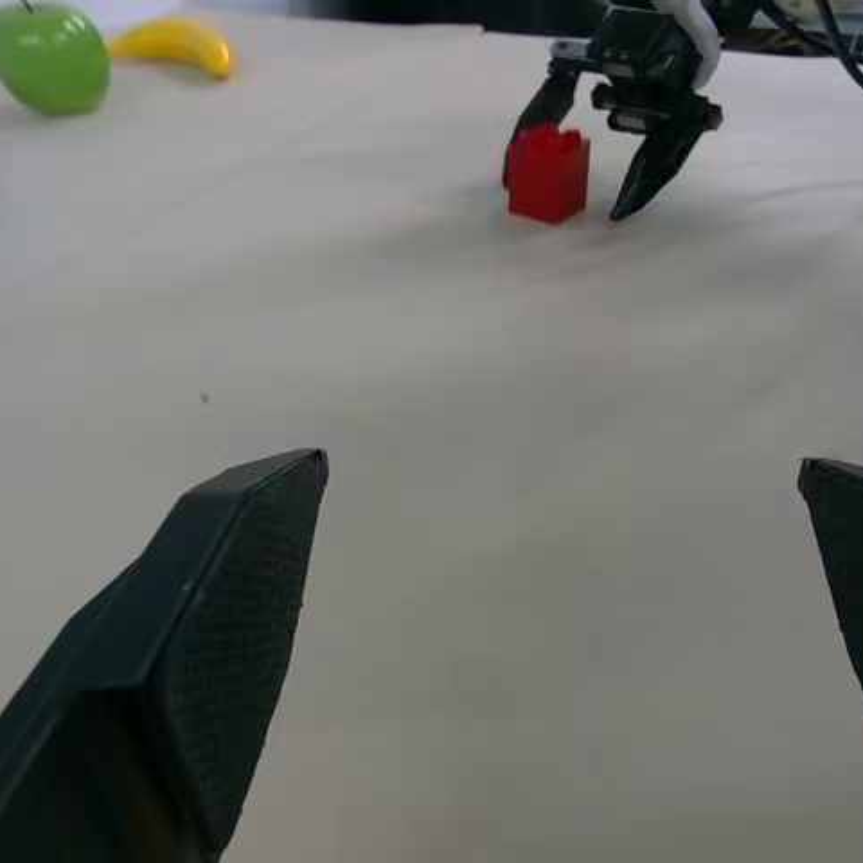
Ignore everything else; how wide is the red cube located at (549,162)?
Around 4.1 centimetres across.
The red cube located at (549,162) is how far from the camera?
I'd estimate 36.2 centimetres.
